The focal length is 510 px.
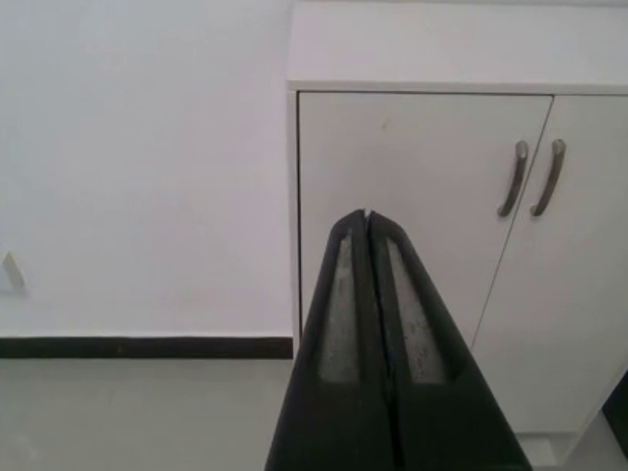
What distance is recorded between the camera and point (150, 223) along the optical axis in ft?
3.304

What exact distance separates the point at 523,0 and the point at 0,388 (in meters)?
1.349

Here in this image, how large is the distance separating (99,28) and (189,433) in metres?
0.831

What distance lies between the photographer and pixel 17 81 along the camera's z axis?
827mm

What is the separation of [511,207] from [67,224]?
829 mm

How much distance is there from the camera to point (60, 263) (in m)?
1.067

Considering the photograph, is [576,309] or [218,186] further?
[218,186]

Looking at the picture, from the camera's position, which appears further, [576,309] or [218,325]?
[218,325]

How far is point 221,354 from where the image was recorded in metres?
1.245

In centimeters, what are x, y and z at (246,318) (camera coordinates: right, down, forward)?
(-15.9, 19.6, 118.5)

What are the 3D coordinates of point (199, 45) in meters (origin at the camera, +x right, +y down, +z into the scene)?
(-0.177, -0.295, 0.798)

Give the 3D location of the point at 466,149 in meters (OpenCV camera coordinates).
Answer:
(0.172, -0.097, 0.566)

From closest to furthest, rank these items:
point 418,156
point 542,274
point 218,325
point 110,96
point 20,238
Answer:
point 418,156 → point 542,274 → point 110,96 → point 20,238 → point 218,325

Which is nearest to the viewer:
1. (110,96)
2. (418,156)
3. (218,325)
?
(418,156)

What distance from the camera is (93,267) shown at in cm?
107.8

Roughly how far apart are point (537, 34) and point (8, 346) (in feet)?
4.210

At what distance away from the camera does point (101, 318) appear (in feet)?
3.853

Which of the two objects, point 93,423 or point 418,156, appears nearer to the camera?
point 418,156

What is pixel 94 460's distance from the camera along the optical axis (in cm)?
107.6

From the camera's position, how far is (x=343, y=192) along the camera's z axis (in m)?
0.593

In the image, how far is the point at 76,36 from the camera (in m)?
0.787

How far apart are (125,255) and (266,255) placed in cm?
29.1

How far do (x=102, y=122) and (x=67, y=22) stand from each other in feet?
0.534
